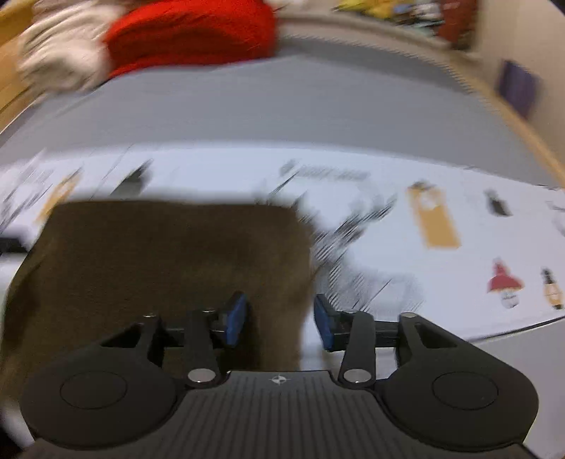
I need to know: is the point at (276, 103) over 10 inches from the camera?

Yes.

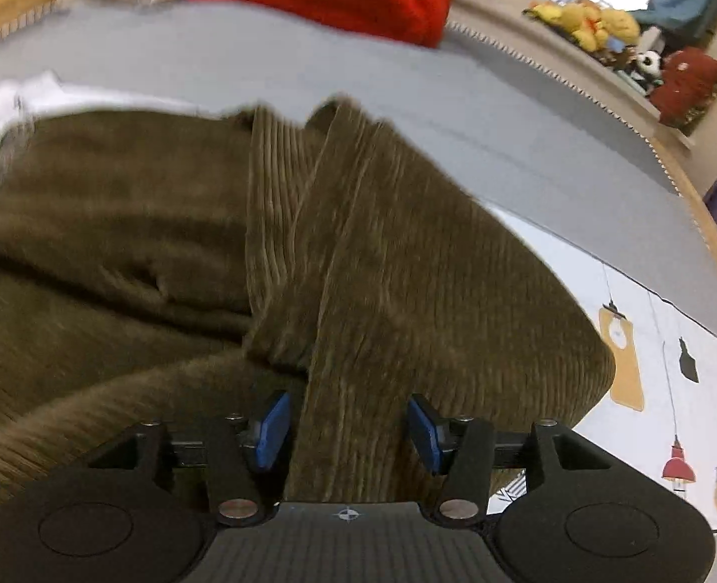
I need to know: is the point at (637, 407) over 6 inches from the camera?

Yes.

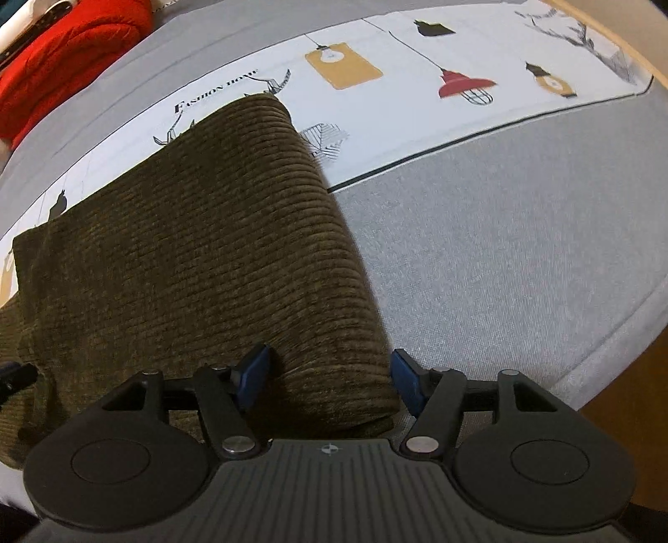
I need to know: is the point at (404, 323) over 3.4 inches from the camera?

Yes.

